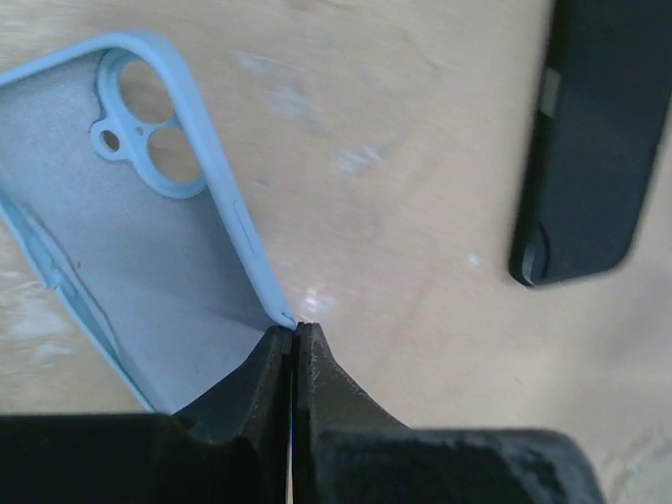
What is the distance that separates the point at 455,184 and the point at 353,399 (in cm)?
14.3

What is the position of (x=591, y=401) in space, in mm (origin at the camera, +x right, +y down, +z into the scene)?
(185, 108, 330)

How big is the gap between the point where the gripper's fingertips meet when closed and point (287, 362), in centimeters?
3.9

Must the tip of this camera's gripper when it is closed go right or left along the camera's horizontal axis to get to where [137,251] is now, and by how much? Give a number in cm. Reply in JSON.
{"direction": "left", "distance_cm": 5.5}

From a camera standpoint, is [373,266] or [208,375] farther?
[373,266]

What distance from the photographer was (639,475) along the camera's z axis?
41.6cm

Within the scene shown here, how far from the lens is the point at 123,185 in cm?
14.3

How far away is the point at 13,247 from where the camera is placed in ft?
0.480

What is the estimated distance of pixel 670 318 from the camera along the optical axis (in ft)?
1.066

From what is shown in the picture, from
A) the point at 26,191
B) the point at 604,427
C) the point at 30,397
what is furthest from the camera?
the point at 604,427

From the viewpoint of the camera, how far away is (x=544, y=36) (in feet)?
0.633

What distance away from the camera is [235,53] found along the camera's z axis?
0.150 m

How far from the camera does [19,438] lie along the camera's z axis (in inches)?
1.27

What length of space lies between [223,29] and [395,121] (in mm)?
73

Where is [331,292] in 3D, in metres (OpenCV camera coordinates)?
(-0.002, 0.018, 0.203)

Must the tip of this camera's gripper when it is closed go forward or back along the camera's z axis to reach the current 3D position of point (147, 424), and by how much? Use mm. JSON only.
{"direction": "back", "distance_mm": 111}

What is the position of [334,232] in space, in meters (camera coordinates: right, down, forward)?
(-0.001, -0.008, 0.192)

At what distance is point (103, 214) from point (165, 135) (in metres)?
0.033

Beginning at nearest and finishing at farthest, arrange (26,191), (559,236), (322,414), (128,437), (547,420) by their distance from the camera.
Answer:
(128,437) < (322,414) < (26,191) < (559,236) < (547,420)

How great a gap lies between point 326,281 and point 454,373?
10.8 centimetres

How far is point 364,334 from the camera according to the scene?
0.221 m

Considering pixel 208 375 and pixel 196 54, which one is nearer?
pixel 196 54

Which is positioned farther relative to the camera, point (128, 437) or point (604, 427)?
point (604, 427)

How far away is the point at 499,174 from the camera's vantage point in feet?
0.701

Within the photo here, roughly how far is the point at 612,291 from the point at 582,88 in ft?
0.475

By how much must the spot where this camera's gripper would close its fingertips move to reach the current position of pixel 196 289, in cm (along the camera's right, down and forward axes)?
(-3.6, -1.3, 1.0)

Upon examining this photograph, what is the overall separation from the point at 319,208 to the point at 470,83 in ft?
0.267
